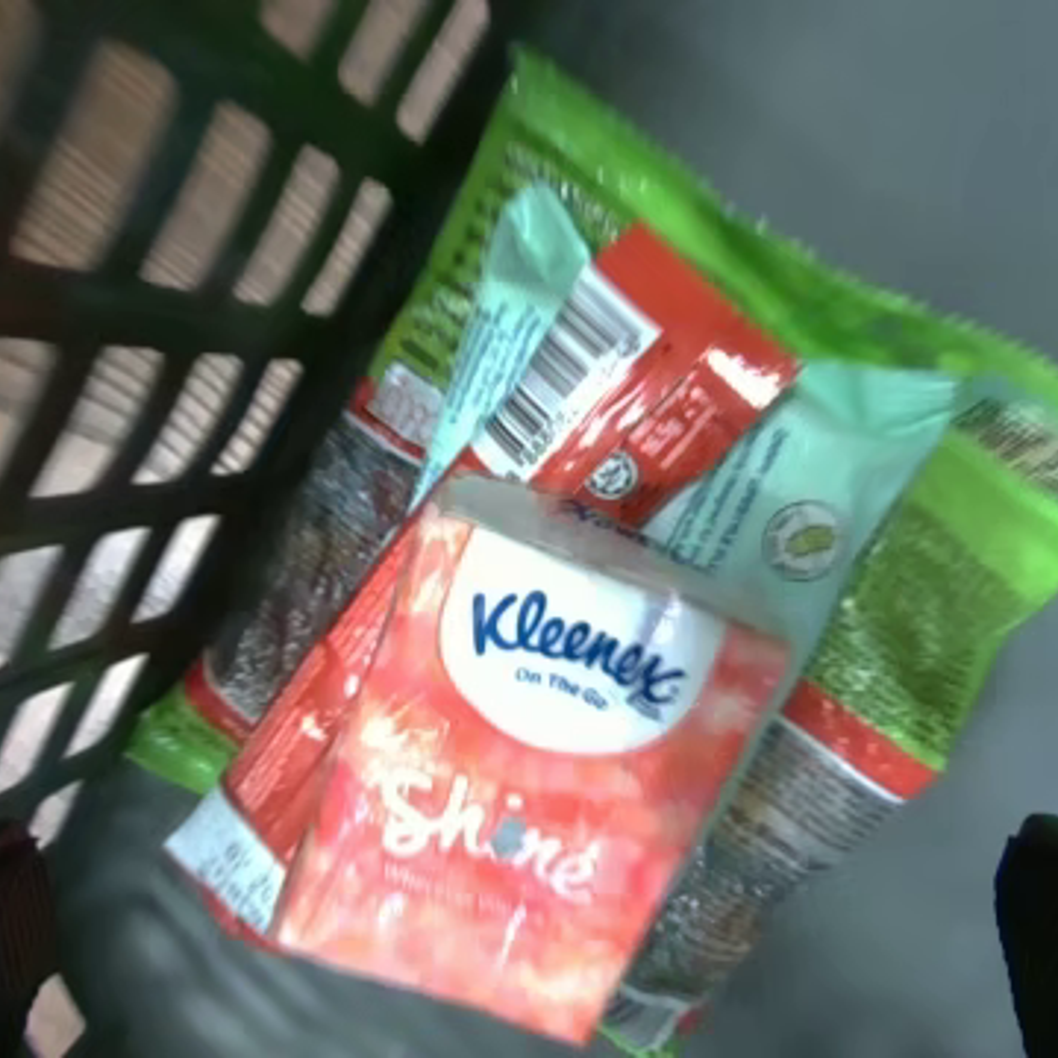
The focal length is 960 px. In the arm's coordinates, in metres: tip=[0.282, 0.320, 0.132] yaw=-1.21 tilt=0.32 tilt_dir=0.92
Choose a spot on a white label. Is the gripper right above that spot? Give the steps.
White label: at (574, 650)
Going straight down, the gripper lands at: (566, 735)
Error right in the picture ≈ 0.000 m
Error up in the picture ≈ 0.012 m
Picture right, in the arm's axes = (cos(yaw), sin(yaw)) = (cos(-1.21), sin(-1.21)) = (0.353, -0.936)
Picture up, in the arm's axes = (-sin(yaw), cos(yaw)) = (0.936, 0.353)
Move = error right × picture right + error up × picture up = 0.000 × (0.353, -0.936) + 0.012 × (0.936, 0.353) = (0.011, 0.004) m
Goal = tip + move = (0.282, 0.320) + (0.011, 0.004) = (0.293, 0.324) m
Distance to move = √(0.011² + 0.004²) = 0.012 m
Lined up (within 0.02 m)? 0.012 < 0.02, so yes
